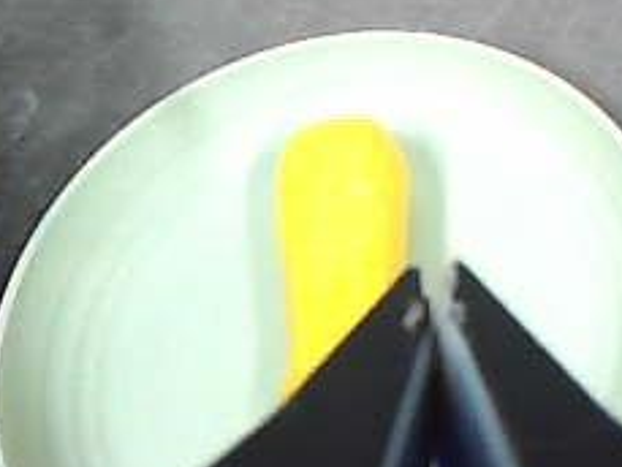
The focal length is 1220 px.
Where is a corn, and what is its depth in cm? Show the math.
Pixel: (340, 243)
Endpoints: (278, 257), (408, 257)
Span in the image = 408 - 278 = 130 px
Physical span ≈ 3.7 cm
Depth = focal length * physical span / span in the image = 1220 * 3.7 / 130 = 34.7 cm
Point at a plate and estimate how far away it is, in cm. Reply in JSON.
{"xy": [566, 202], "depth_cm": 37.6}
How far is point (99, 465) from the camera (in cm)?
34.6
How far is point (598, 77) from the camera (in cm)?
41.6
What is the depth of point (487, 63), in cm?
39.8
